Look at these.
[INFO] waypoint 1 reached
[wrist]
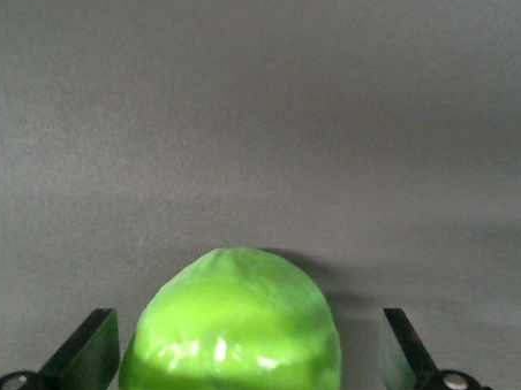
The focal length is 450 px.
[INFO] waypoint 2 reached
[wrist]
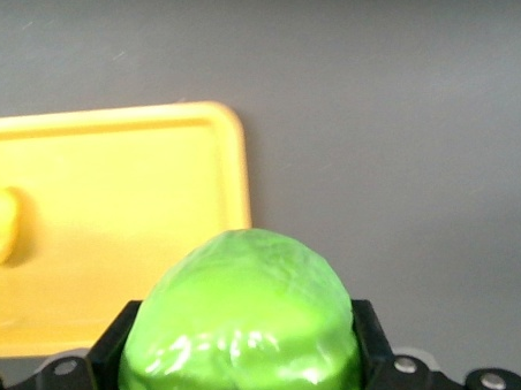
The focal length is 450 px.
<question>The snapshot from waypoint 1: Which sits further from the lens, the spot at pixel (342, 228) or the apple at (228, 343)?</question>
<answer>spot at pixel (342, 228)</answer>
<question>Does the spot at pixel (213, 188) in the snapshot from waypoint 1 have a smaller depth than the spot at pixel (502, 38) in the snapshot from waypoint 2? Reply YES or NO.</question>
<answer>YES</answer>
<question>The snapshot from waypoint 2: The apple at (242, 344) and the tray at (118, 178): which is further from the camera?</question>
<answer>tray</answer>
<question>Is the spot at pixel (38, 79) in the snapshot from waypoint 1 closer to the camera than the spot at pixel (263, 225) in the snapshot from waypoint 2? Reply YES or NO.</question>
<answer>YES</answer>
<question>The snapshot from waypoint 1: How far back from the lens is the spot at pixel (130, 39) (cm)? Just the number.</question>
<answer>17.6</answer>
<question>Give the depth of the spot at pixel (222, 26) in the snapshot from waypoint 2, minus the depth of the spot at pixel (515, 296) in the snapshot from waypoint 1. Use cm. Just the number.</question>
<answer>27.6</answer>
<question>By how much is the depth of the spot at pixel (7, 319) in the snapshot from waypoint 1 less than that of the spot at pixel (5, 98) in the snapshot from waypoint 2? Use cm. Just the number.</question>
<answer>28.6</answer>
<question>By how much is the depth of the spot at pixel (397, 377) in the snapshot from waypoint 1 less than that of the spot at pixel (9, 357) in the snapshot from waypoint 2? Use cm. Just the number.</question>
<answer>40.3</answer>
